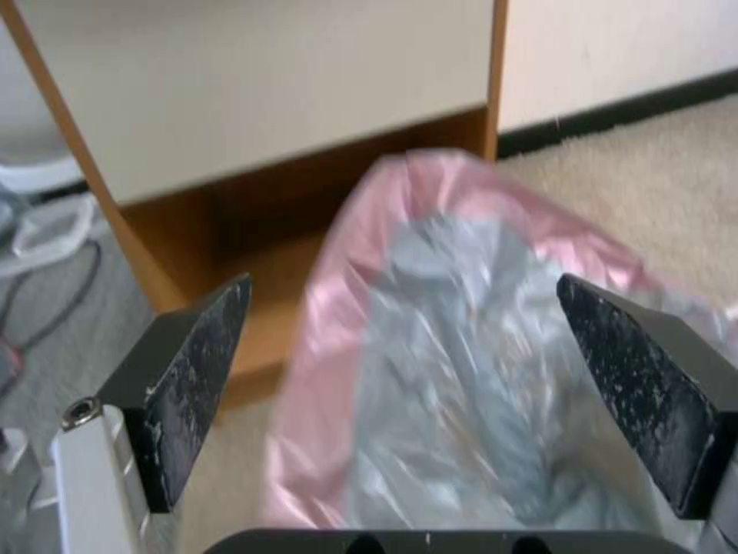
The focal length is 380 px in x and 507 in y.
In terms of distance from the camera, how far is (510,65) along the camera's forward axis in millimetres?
744

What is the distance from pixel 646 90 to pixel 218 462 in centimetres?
103.5

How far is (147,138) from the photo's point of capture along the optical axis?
0.318 meters

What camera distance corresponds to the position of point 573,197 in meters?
0.753

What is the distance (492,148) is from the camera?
0.402 m

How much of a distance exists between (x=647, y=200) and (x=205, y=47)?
796mm

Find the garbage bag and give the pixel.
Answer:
(453, 354)

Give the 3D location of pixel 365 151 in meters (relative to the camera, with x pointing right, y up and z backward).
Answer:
(-0.007, 0.172, -0.690)

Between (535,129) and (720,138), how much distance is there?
39.2cm

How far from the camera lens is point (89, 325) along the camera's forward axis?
26.34 inches

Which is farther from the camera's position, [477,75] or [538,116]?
[538,116]

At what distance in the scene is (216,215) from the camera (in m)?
0.659

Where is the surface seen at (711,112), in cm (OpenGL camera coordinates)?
(80.4, 28.8, -87.3)

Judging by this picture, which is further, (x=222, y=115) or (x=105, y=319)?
(x=105, y=319)

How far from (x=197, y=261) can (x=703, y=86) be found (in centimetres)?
115.4

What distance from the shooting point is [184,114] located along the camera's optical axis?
0.315 m

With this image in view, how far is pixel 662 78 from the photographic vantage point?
0.841 meters

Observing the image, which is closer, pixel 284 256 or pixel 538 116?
pixel 284 256
